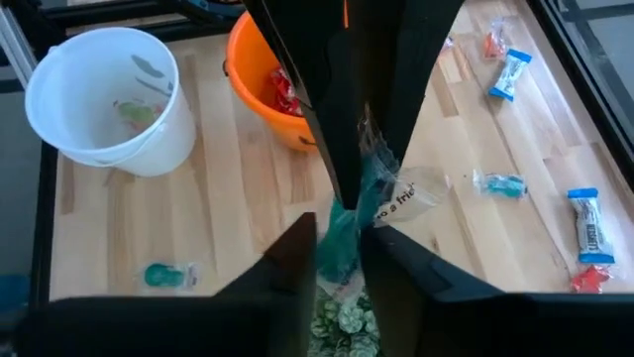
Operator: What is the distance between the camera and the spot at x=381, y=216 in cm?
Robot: 10.2
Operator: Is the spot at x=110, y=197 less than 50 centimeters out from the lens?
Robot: yes
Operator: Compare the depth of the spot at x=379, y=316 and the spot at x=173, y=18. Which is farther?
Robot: spot at x=173, y=18
